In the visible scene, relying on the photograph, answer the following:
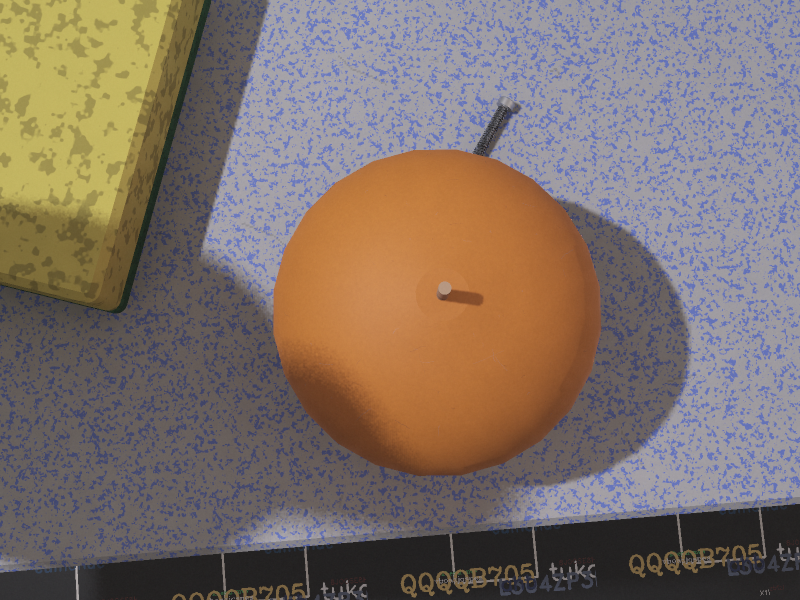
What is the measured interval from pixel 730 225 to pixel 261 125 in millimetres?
127

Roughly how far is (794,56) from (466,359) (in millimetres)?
143

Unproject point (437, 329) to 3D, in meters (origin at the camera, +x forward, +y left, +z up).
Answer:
(0.215, -0.007, -0.006)

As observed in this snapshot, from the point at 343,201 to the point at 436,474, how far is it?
6.3 cm

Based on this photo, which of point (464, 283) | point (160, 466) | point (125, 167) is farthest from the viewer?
point (160, 466)

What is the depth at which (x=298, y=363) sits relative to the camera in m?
0.230

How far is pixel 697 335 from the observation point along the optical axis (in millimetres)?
284

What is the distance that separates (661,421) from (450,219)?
3.82 inches

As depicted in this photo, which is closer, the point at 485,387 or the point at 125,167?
the point at 485,387

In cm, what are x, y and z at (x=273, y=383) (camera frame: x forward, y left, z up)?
(28.2, 3.3, -2.2)

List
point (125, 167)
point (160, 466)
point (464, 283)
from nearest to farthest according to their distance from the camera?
point (464, 283), point (125, 167), point (160, 466)

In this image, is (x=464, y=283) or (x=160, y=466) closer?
(x=464, y=283)

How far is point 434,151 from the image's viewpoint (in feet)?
0.783

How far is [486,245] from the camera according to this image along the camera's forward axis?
0.218m

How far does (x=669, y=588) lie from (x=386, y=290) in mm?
958

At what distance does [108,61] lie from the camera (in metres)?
0.261

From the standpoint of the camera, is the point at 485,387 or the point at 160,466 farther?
the point at 160,466

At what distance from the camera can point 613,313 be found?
11.19 inches

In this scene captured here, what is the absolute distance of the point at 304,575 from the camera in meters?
1.089

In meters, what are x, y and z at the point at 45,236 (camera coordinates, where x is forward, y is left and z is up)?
(0.257, 0.084, 0.015)

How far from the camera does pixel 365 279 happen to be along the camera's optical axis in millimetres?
218

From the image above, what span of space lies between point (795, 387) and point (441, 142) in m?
0.112

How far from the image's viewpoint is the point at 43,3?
0.263 metres
